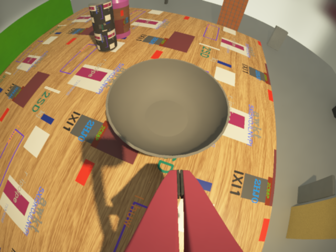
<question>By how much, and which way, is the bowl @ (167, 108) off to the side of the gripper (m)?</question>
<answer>0.012 m left</answer>
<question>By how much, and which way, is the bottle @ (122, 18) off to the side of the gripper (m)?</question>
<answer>0.134 m left</answer>
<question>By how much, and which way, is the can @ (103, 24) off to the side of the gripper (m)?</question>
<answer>0.155 m left</answer>
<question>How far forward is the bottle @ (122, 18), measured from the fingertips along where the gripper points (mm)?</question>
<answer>345 mm</answer>
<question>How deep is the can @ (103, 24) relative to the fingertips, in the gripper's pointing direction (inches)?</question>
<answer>10.6 in</answer>
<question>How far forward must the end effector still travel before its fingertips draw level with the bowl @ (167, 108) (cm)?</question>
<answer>15.0 cm</answer>
